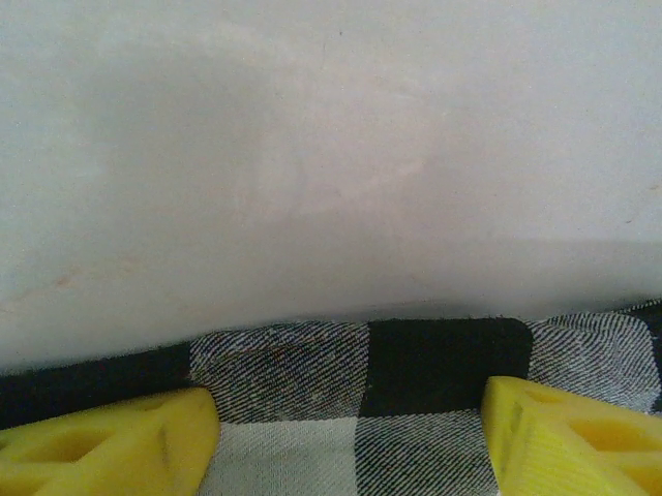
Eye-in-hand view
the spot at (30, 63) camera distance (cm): 6.2
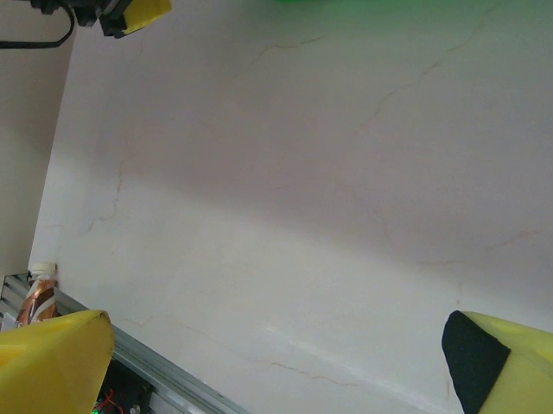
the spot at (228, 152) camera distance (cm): 41.3
